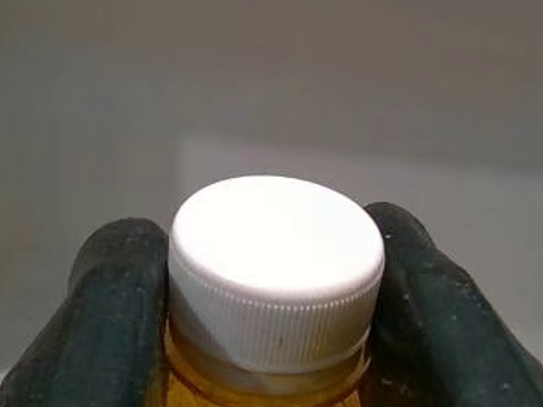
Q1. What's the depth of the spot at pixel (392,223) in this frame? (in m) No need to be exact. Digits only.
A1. 0.09

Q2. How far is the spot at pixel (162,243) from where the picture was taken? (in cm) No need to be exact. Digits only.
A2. 8

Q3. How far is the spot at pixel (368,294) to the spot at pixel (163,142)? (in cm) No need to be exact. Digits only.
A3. 16

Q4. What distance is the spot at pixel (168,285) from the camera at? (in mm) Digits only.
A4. 76

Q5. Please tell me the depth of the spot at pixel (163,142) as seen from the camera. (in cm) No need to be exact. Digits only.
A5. 22

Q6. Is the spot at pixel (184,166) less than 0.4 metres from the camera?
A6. yep

